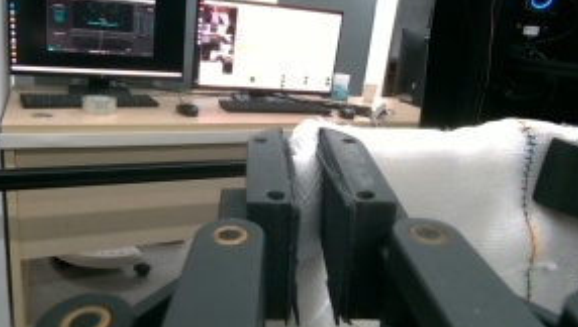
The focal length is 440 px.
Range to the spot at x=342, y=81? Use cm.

210.3 cm

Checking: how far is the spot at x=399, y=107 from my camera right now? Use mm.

2130 mm

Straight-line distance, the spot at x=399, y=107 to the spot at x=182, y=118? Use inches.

44.4 in

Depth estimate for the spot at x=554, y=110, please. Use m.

1.424 m

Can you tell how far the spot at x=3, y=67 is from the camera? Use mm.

1224 mm

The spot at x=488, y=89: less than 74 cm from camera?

no

